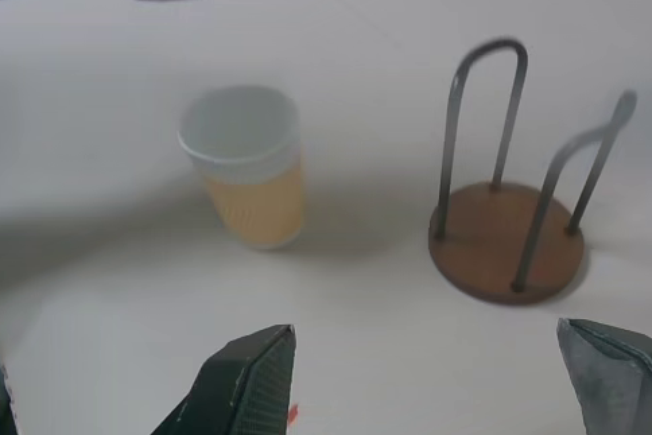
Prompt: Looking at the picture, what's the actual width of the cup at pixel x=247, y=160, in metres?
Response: 0.059 m

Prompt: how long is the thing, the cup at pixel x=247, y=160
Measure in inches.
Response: 3.8 in

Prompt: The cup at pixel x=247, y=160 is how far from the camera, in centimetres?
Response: 29.7 cm

